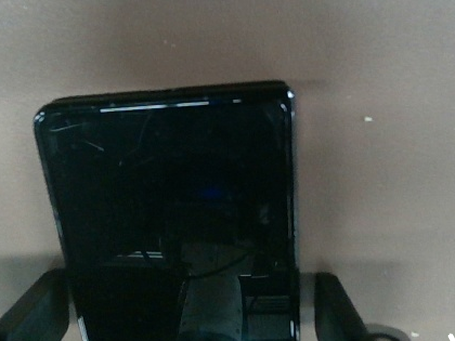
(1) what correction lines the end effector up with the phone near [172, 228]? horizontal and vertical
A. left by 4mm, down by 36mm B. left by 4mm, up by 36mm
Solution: B. left by 4mm, up by 36mm
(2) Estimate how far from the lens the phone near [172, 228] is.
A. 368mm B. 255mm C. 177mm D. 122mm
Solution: D. 122mm
